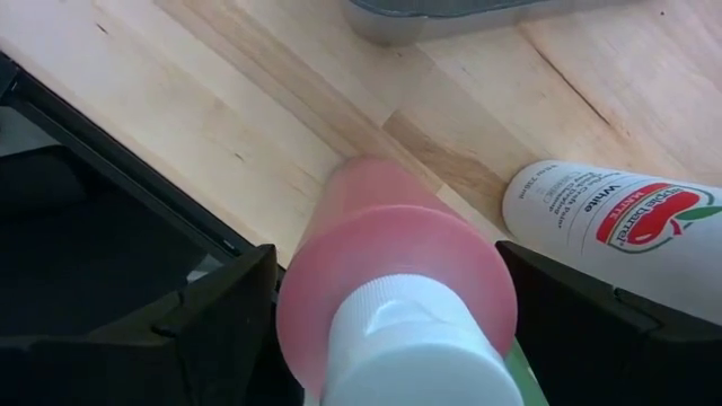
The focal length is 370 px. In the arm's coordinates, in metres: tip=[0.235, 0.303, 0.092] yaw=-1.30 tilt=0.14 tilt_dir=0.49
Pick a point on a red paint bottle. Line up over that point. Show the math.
Red paint bottle: at (389, 305)
Spot straight below the gripper: (384, 196)
Gap right in the picture: about -0.005 m
Gap up in the picture: about 0.013 m (measured in the arm's xy plane; from this camera angle, the point appears below the landing spot)
Picture right, in the arm's axes = (cos(yaw), sin(yaw)) = (cos(-1.30), sin(-1.30)) = (0.267, -0.964)
Picture up, in the arm's axes = (-sin(yaw), cos(yaw)) = (0.964, 0.267)
Move = gap right * picture right + gap up * picture up = -0.005 * (0.267, -0.964) + 0.013 * (0.964, 0.267) = (0.011, 0.008) m
Target = tip + move = (0.235, 0.303) + (0.011, 0.008) = (0.246, 0.311) m
Length of the move = sqrt(0.011^2 + 0.008^2) = 0.014 m
Lined up before moving (within 0.02 m)? 0.014 < 0.02, so yes
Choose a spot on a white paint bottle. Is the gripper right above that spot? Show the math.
White paint bottle: at (615, 231)
Spot straight below the gripper: (384, 196)
Gap right in the picture: about 0.072 m
Gap up in the picture: about 0.007 m (measured in the arm's xy plane; from this camera angle, the point appears below the landing spot)
Picture right, in the arm's axes = (cos(yaw), sin(yaw)) = (cos(-1.30), sin(-1.30)) = (0.267, -0.964)
Picture up, in the arm's axes = (-sin(yaw), cos(yaw)) = (0.964, 0.267)
Move = gap right * picture right + gap up * picture up = 0.072 * (0.267, -0.964) + 0.007 * (0.964, 0.267) = (0.026, -0.068) m
Target = tip + move = (0.235, 0.303) + (0.026, -0.068) = (0.261, 0.235) m
Length of the move = sqrt(0.026^2 + (-0.068)^2) = 0.073 m
Lined up (within 0.02 m)? 0.073 >= 0.02, so no
